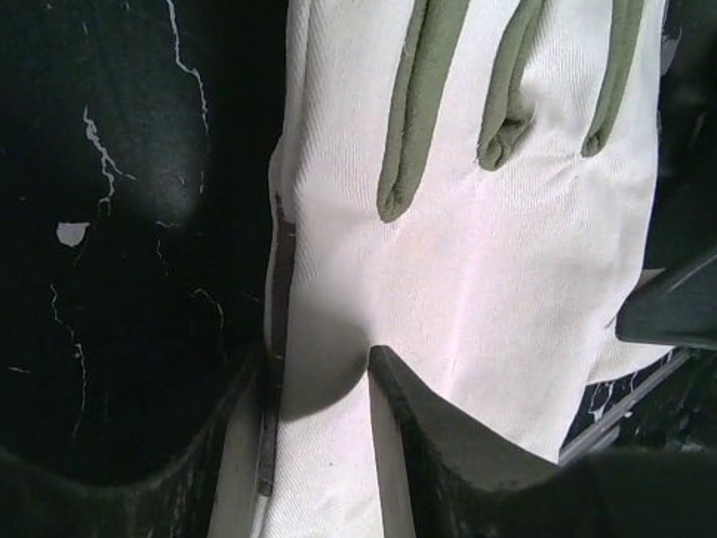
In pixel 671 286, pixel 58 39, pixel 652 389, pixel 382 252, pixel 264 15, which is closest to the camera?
pixel 58 39

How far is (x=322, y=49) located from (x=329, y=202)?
30mm

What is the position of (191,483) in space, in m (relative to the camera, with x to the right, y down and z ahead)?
(-0.020, 0.026, 0.067)

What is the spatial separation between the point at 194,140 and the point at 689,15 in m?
0.218

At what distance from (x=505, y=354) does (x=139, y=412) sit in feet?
0.392

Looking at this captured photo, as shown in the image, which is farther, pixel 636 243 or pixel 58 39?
pixel 636 243

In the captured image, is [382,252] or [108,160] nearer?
[108,160]

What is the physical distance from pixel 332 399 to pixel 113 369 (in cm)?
5.5

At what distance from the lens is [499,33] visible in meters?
0.136

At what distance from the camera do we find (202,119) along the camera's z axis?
0.118 metres

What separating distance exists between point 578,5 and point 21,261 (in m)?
0.137

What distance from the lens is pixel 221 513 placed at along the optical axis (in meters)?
0.084

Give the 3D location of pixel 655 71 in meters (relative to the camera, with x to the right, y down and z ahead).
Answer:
(0.088, -0.059, 0.179)

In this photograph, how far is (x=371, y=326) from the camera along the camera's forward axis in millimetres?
150

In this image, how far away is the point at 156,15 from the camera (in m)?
0.105

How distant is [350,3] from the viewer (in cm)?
10.6

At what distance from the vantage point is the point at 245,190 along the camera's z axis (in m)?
0.131

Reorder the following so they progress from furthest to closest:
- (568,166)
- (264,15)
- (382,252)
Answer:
(568,166) > (382,252) > (264,15)

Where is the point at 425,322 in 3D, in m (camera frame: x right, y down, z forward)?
(0.019, 0.015, 0.167)

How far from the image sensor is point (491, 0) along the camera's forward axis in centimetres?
12.9

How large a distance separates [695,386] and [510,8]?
14.65 inches

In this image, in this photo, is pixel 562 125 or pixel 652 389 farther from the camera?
pixel 652 389

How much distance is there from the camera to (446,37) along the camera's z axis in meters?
0.123
